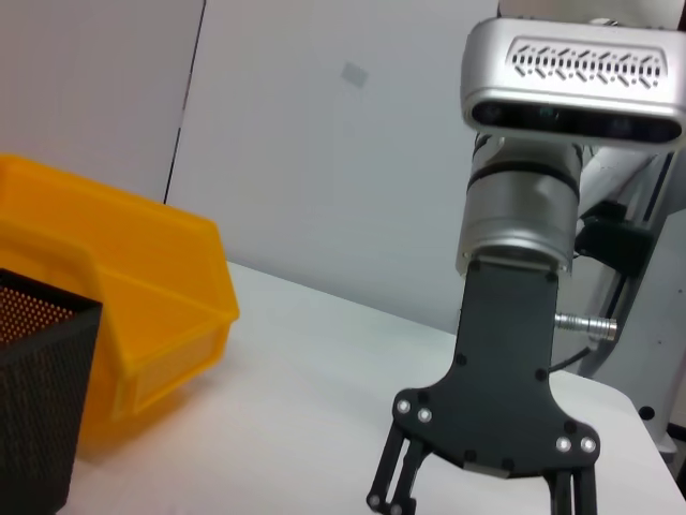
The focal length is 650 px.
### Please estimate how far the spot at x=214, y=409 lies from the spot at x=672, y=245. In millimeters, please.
About 1732 millimeters

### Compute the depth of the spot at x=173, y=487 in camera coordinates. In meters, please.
About 0.367 meters

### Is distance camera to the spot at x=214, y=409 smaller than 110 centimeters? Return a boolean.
True

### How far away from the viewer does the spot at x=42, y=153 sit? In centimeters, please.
About 58.9 centimeters

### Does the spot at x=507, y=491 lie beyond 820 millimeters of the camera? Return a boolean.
False

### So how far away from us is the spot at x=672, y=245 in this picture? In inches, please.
About 72.7 inches

